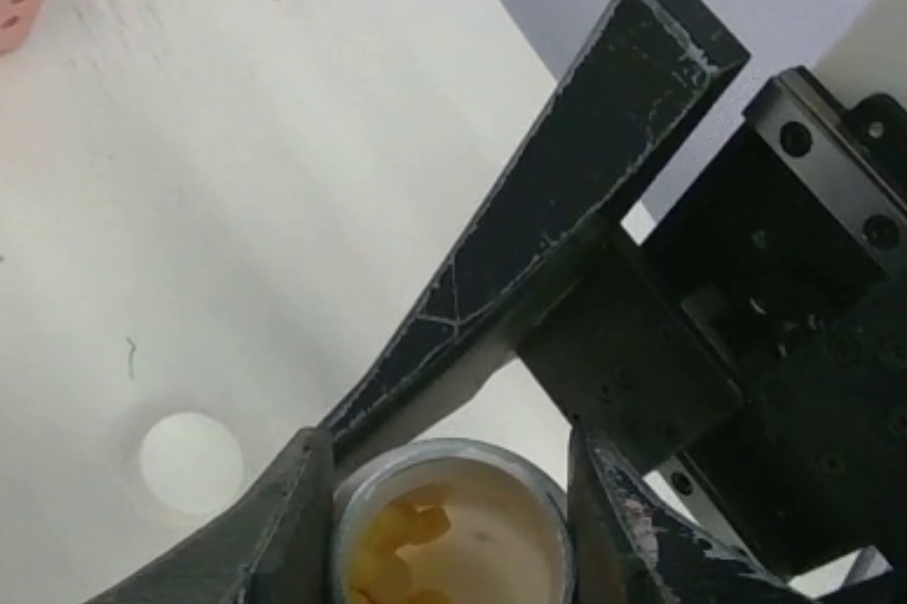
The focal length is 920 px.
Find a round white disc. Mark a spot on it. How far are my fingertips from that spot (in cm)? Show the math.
Where the fingertips would meet: pixel (454, 448), depth ≈ 14.9 cm
Round white disc: pixel (188, 464), depth ≈ 33.9 cm
Forward = object depth - fingertip depth = 33.9 - 14.9 = 19.0 cm
Right of the fingertips ≈ -10.2 cm
Down from the fingertips ≈ 3.1 cm
Distance = √(forward² + right² + down²) = √(19.0² + (-10.2)² + 3.1²) = 21.8 cm
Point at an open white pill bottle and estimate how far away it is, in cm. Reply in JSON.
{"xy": [448, 579], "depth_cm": 13.2}
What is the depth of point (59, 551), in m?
0.301
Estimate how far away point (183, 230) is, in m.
0.385
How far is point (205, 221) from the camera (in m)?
0.393
